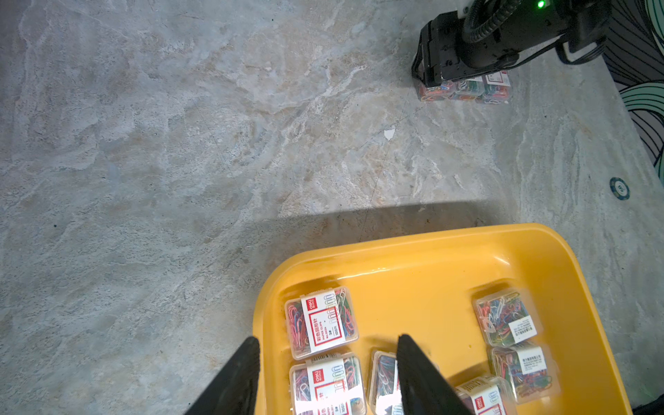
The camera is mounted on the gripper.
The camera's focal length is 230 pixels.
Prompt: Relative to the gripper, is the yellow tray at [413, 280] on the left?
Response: nope

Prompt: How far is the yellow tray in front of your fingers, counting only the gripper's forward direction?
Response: Around 15.5 centimetres forward.

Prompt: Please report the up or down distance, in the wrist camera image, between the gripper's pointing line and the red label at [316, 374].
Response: Moving 13.4 centimetres down aligns it.

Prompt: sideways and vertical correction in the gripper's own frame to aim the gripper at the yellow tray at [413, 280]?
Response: Move the gripper 10.5 centimetres right and 11.0 centimetres down.

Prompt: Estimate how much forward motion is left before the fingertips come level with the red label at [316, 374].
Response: Still 6.6 centimetres.

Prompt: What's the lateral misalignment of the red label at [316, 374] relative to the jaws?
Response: It's 1.0 centimetres left.

